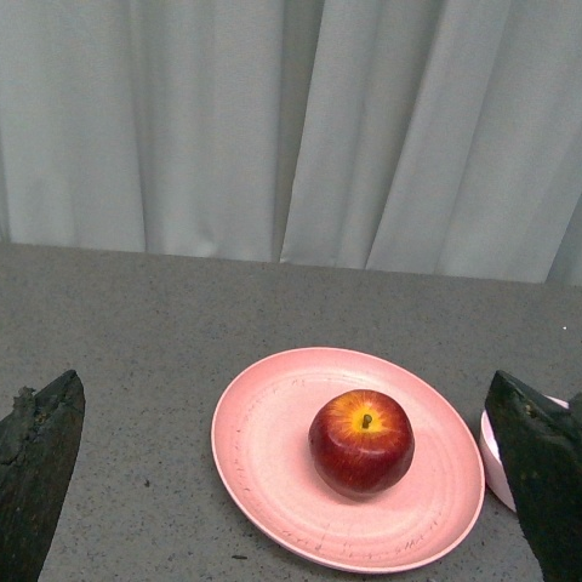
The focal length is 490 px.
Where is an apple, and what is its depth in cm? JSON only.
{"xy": [361, 437], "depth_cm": 35.8}
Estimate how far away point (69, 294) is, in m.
0.632
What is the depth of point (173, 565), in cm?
34.2
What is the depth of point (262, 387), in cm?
48.0
